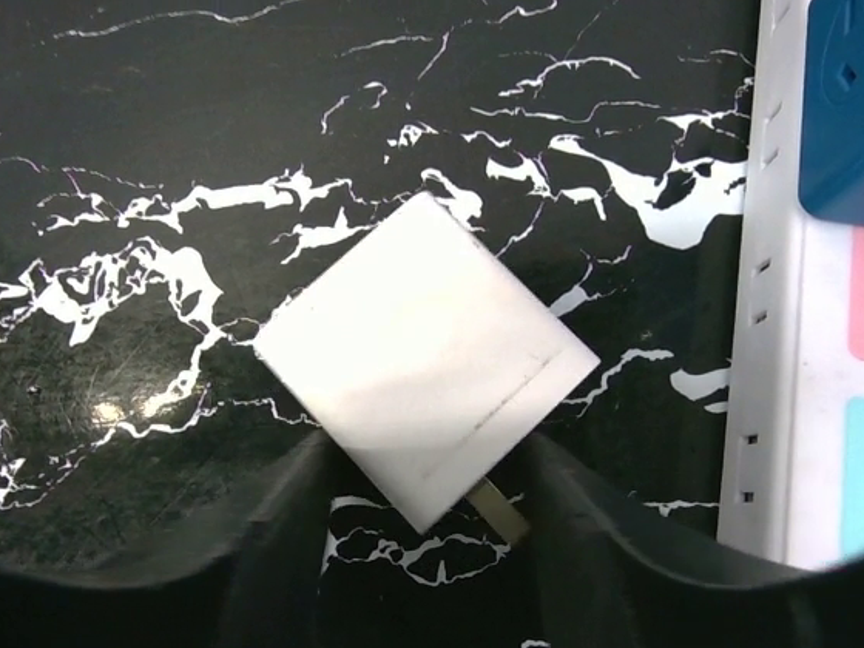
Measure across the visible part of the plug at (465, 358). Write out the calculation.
Physical size ~ 5.1 cm
Edge pixels: (359, 465), (530, 294)
Size in the image = sqrt((530 - 359)**2 + (465 - 294)**2) = 242 px
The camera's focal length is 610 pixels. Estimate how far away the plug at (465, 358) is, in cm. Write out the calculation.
Depth = focal length * physical size / size in the image = 610 * 5.1 / 242 = 12.9 cm
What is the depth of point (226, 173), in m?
0.172
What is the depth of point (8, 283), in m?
0.167
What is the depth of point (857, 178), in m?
0.115
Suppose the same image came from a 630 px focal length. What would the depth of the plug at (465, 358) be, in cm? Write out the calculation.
Depth = focal length * physical size / size in the image = 630 * 5.1 / 242 = 13.3 cm
